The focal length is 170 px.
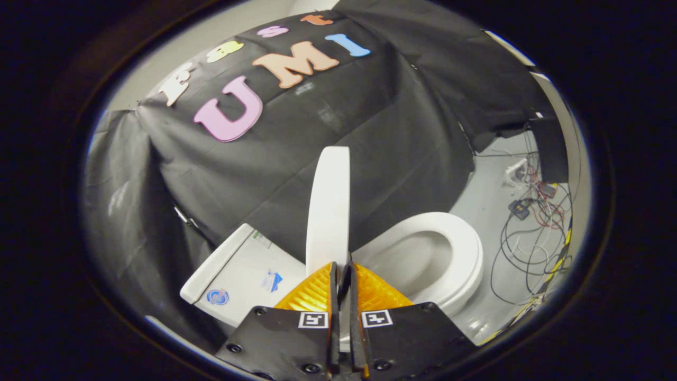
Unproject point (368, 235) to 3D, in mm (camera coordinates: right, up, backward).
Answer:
(114, -193, -749)

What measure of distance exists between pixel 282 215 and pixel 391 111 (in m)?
0.718

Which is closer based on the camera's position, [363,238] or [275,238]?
[275,238]

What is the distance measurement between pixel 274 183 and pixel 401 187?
21.63 inches

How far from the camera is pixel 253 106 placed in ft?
1.767

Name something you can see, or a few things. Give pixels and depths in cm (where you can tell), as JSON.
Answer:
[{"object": "toilet lid", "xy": [329, 203]}, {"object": "bowl", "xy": [417, 264]}, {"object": "open toilet seat", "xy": [461, 241]}, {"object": "white tank", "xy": [238, 270], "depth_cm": 34.6}, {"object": "grey floor", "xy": [487, 201], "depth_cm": 54.8}]

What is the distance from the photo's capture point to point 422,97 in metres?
0.729

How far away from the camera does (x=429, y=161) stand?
78.8 centimetres

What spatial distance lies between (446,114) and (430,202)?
2.009ft

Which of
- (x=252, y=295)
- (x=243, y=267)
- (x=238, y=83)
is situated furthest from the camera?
(x=238, y=83)

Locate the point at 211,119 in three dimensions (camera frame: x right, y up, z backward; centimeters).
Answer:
(-56.3, 38.0, -50.1)

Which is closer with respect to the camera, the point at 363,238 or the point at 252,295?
the point at 252,295

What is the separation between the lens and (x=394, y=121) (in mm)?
715

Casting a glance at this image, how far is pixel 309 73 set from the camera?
55.3 cm

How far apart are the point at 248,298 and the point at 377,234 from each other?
60.5 cm

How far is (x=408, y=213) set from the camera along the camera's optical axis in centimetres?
79.1

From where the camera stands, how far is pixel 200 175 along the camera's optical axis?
1.753ft

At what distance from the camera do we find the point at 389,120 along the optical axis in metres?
0.708
